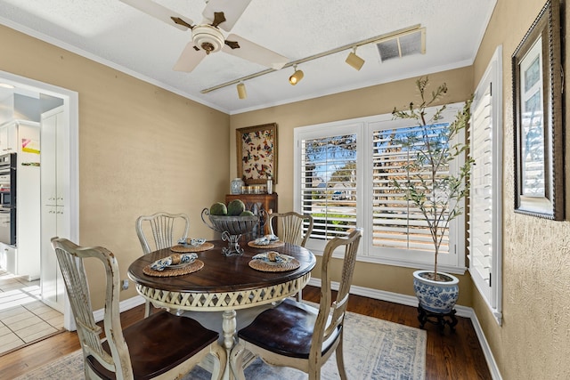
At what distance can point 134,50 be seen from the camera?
2.54 m

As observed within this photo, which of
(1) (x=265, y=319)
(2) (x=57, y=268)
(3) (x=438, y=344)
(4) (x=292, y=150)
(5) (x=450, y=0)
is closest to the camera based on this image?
(1) (x=265, y=319)

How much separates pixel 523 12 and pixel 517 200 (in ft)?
3.18

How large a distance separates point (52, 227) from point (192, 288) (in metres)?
2.69

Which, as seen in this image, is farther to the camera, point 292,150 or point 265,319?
point 292,150

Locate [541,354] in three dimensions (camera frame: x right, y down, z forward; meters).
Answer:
(1.09, 0.70, 1.11)

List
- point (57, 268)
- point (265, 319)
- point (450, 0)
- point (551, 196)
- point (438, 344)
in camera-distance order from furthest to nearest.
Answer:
point (57, 268)
point (438, 344)
point (450, 0)
point (265, 319)
point (551, 196)

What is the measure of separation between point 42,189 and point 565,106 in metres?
4.33

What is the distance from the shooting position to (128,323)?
2.56 m

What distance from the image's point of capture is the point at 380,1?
1.87 meters

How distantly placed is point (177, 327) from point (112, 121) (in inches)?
93.1

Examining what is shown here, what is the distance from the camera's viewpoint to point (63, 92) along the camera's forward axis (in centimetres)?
243

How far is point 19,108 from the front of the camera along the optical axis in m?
3.88

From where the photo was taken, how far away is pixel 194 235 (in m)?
3.80

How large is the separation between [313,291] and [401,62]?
288 cm

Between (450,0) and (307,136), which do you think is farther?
(307,136)

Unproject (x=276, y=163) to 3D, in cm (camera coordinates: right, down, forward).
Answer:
(-13, -40, 393)

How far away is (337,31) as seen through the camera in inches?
87.2

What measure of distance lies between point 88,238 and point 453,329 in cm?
355

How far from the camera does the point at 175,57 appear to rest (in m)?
2.69

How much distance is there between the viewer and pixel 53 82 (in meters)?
2.37

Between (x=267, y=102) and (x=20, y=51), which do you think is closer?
(x=20, y=51)

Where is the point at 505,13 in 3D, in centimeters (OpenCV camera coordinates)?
(138, -110, 164)
